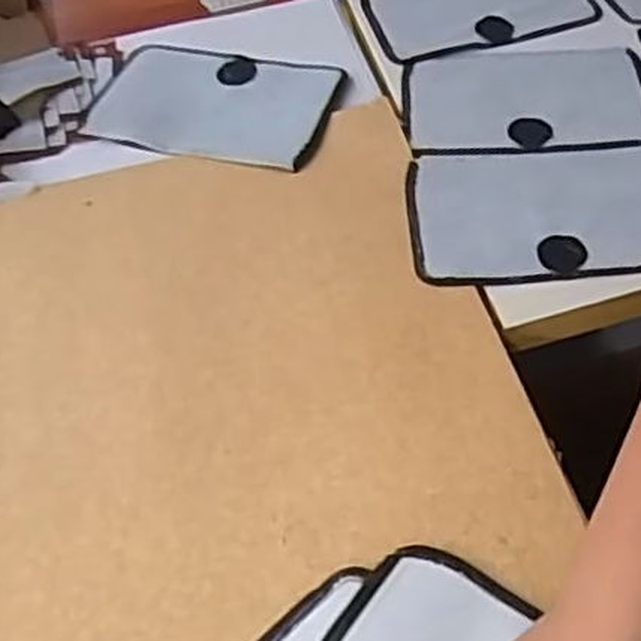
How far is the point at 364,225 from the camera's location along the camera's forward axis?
0.698 m

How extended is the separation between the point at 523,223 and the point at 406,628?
1.030 feet

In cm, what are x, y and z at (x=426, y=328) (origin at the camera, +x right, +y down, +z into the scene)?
(7.6, 0.6, 62.7)

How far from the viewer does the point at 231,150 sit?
0.767 m

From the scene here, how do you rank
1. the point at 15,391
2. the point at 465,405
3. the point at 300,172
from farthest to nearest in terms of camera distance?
the point at 300,172
the point at 15,391
the point at 465,405

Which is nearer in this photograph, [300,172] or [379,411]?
[379,411]

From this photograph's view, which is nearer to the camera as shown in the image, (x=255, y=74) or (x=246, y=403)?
(x=246, y=403)

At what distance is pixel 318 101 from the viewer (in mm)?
784

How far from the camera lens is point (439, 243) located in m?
0.670

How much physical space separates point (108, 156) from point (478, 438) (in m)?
0.414

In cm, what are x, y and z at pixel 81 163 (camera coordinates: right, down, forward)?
(-20.4, -13.6, 77.3)

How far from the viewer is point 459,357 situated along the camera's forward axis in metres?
0.608

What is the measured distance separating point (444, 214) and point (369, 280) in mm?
87

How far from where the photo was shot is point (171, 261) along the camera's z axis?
0.696 meters

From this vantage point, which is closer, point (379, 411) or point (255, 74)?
point (379, 411)

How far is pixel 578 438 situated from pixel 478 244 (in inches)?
7.21

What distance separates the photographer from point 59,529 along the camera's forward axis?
0.585 meters

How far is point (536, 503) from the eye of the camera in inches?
21.27

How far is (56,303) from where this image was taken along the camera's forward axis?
2.251 feet

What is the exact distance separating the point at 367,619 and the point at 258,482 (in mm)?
118

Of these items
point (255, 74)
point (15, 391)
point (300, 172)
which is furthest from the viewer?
point (255, 74)

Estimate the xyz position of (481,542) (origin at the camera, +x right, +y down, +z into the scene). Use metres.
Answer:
(0.097, 0.133, 0.536)

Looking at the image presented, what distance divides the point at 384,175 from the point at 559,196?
0.475 feet
